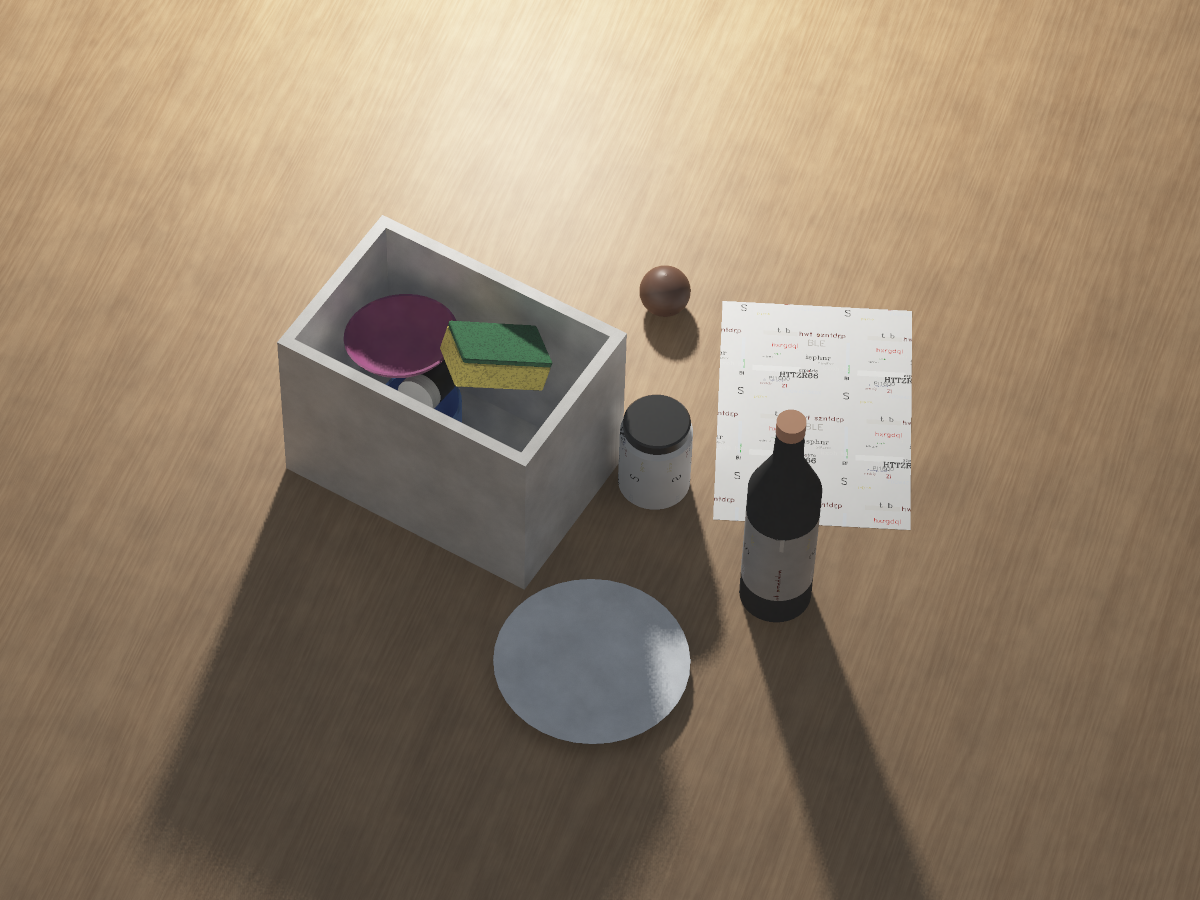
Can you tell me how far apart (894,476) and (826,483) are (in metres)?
0.074

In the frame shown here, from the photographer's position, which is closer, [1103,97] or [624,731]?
[624,731]

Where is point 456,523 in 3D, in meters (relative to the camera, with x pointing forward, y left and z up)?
(4.287, 0.150, -0.077)

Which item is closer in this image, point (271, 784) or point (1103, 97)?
point (271, 784)

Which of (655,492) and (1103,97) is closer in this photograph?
(655,492)

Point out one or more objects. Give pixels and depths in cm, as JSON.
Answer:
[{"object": "bowl", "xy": [398, 335], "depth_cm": 432.3}, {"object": "jar", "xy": [655, 452], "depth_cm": 428.9}]

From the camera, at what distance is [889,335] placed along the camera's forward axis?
177.94 inches

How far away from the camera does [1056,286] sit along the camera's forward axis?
14.978ft

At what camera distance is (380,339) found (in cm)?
432.0

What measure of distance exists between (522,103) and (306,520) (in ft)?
2.068

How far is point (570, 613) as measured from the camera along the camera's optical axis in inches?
168.67

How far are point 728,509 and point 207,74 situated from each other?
0.846 meters

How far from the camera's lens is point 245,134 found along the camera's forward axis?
4674 mm

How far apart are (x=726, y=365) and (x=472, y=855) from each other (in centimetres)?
67.8

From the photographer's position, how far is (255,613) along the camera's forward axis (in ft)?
14.060

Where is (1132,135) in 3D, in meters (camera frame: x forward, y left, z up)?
(4.699, -0.610, 0.360)

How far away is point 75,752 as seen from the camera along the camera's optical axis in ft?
13.715

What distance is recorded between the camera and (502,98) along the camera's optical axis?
471.3 centimetres
